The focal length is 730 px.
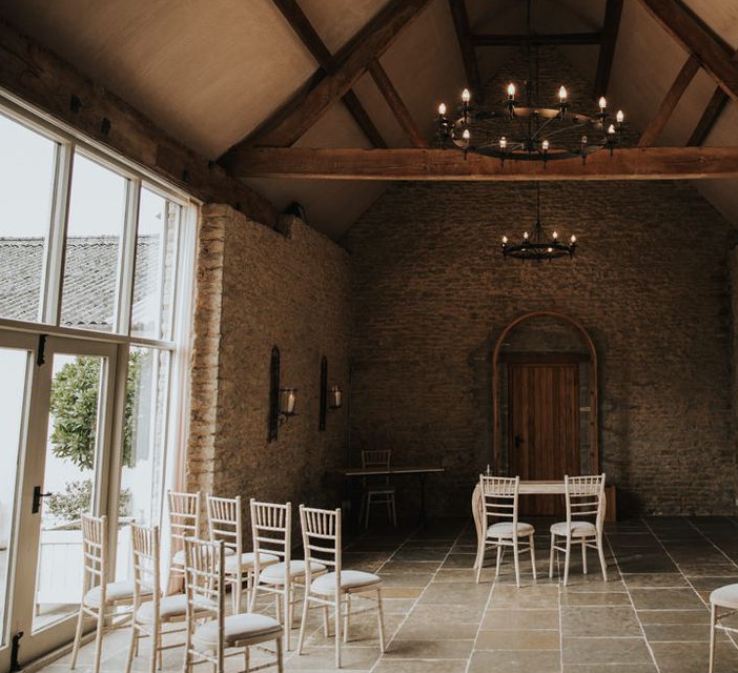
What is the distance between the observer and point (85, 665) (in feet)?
14.5

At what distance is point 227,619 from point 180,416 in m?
2.66

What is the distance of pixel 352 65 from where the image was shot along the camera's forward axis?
692 cm

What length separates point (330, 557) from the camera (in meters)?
7.77

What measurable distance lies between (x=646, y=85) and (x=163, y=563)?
7589 millimetres

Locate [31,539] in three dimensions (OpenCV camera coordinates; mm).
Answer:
(-2071, 1246, 4494)

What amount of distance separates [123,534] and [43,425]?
123 centimetres

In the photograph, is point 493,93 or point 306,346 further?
point 493,93

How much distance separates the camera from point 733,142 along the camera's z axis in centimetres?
785

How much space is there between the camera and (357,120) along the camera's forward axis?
8305 millimetres

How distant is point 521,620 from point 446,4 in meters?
6.68

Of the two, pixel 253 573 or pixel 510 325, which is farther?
pixel 510 325

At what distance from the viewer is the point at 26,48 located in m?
4.23

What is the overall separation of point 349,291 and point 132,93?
222 inches

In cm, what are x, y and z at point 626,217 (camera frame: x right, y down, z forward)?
(368, -171, 1036)

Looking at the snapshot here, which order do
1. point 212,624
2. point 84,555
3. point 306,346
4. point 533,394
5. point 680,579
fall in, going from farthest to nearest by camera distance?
point 533,394, point 306,346, point 680,579, point 84,555, point 212,624

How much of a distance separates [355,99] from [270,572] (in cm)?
518

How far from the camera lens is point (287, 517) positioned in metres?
4.56

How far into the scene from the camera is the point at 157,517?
5977 mm

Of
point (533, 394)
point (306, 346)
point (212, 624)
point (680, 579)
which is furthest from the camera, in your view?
point (533, 394)

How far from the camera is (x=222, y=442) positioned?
6369mm

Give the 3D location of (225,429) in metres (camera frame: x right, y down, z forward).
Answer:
(-1.27, 0.82, 6.44)

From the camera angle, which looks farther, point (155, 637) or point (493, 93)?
point (493, 93)
